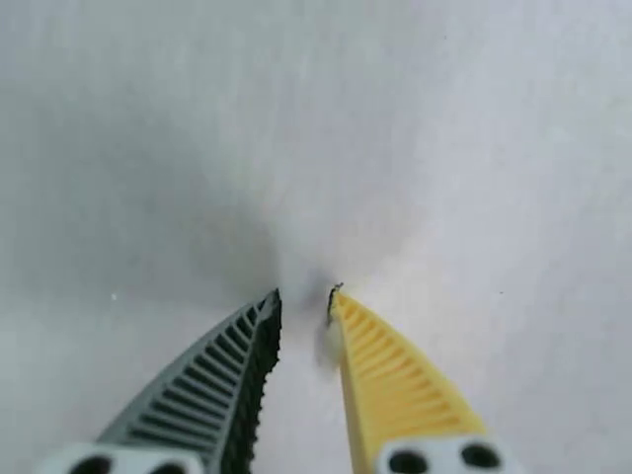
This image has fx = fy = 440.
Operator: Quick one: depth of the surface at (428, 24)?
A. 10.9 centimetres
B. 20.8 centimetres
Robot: A.
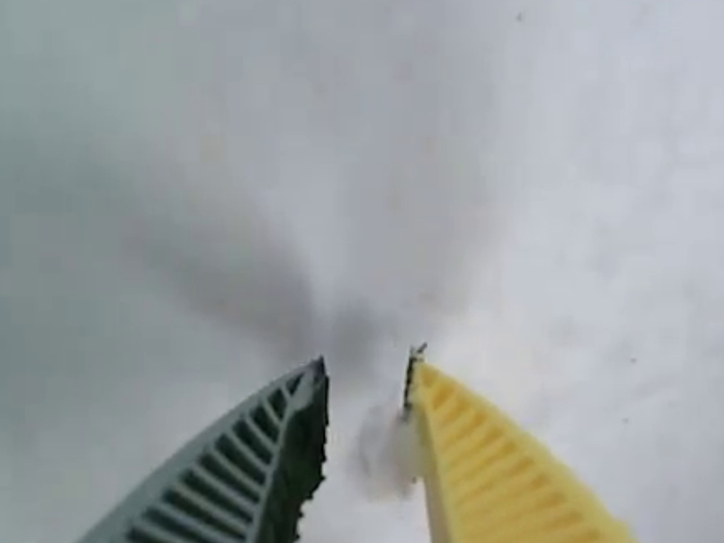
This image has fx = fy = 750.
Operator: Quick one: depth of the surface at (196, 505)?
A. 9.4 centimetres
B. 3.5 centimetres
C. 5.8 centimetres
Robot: A.
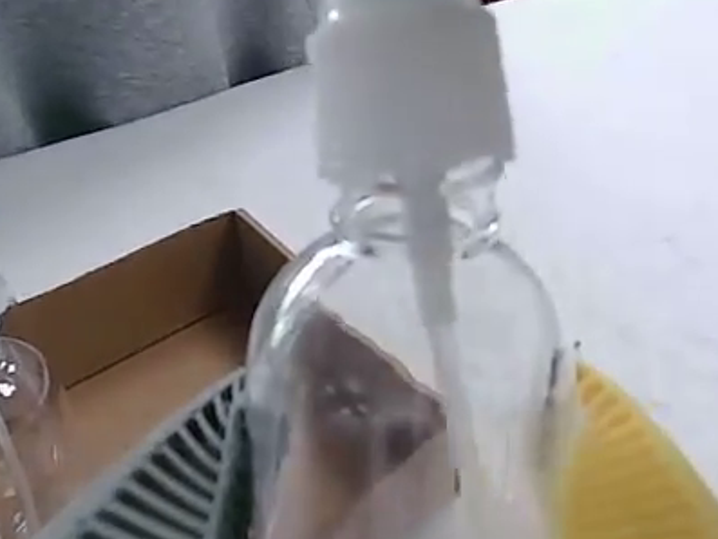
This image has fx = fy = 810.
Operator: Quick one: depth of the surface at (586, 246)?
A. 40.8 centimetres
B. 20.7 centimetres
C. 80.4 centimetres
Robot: A.
